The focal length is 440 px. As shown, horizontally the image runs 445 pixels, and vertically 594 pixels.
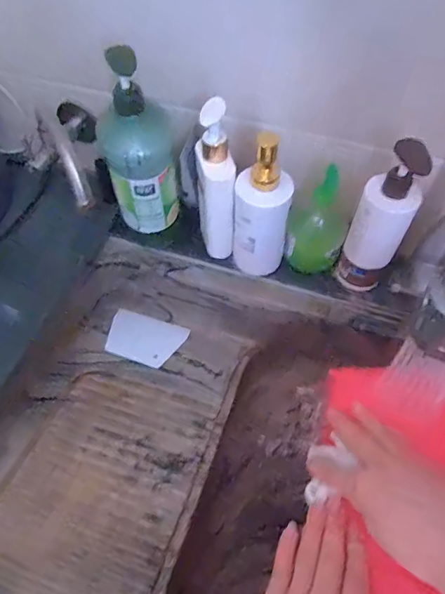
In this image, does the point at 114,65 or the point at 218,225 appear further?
the point at 218,225

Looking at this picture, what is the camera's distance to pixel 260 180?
0.532 m

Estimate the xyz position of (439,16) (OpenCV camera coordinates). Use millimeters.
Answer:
(306, -396, 614)

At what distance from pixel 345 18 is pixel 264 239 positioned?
0.359 metres

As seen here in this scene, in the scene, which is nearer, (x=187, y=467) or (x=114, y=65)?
(x=114, y=65)

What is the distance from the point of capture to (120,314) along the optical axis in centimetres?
71.6

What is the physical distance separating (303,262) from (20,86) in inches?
19.82

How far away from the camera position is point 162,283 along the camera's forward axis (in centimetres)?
71.7

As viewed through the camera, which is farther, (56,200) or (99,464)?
(56,200)

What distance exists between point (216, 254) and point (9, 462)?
0.393 metres

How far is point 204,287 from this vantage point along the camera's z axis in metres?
0.679

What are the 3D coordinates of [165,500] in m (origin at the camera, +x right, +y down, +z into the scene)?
(-0.069, 0.249, 0.533)

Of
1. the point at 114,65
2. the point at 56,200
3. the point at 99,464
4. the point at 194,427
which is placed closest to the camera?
the point at 114,65

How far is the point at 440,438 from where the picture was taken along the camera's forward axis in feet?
1.229

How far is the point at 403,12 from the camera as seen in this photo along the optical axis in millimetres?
632

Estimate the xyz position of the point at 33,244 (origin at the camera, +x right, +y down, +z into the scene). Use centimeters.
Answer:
(-30.0, -8.3, 69.0)

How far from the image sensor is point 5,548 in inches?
19.10

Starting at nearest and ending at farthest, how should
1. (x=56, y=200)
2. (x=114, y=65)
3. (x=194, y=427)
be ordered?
(x=114, y=65) < (x=194, y=427) < (x=56, y=200)

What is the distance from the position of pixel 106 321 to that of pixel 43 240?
0.533ft

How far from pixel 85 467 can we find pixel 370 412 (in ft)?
1.187

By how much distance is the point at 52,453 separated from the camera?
560 mm

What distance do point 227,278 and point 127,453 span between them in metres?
0.289

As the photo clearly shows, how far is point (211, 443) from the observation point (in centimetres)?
58.8
